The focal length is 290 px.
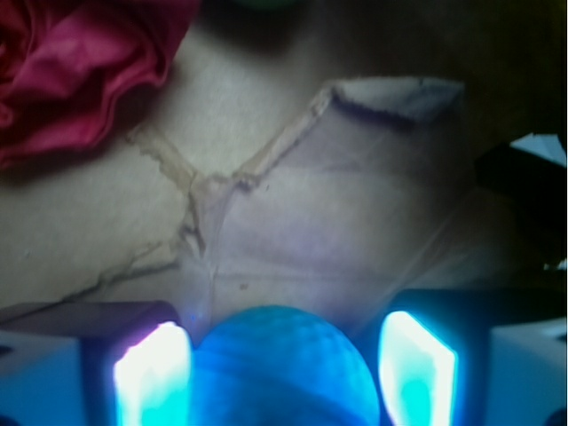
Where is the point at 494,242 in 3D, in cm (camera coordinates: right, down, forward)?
(6.1, 0.7, 7.6)

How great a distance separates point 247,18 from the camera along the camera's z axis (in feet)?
0.26

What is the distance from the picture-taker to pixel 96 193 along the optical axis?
0.216ft

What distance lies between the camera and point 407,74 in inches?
3.42

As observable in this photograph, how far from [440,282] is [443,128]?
4.1cm

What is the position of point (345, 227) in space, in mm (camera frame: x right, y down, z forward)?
(20, 3, 76)

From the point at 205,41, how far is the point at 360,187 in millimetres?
56

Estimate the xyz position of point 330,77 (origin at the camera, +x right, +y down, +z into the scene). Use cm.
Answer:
(1.8, -4.1, 8.4)

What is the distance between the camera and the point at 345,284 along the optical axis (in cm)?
7.7

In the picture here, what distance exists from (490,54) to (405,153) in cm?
4.3

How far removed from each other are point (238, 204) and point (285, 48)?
0.05 m

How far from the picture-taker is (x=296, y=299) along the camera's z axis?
75mm

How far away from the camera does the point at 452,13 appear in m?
0.08

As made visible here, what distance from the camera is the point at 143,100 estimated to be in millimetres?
70

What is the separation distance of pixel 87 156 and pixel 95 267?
26mm

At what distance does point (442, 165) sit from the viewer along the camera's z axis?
7.9 centimetres

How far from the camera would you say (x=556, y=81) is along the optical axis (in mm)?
72

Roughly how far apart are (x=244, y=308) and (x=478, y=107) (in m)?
0.09
